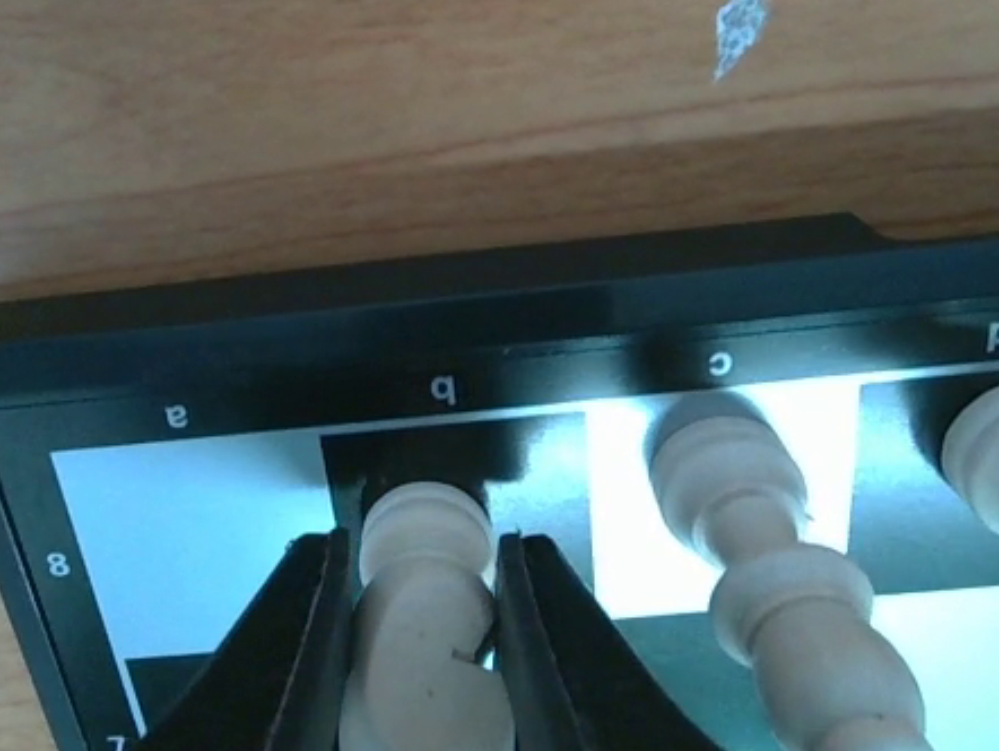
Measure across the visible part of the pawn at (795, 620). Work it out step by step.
Actual size ≈ 1.4 cm
Opposite edges: (735, 657), (864, 578)
Size in pixels = √((864 - 735)² + (657 - 578)²) = 151 px
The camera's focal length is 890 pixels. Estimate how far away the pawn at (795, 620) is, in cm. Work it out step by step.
Depth = focal length × actual size / size in pixels = 890 × 1.4 / 151 = 8.3 cm
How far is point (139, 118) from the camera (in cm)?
10.8
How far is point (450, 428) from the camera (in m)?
0.104
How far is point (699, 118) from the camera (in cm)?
10.7
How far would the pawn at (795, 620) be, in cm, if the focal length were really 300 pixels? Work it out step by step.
Depth = focal length × actual size / size in pixels = 300 × 1.4 / 151 = 2.8 cm
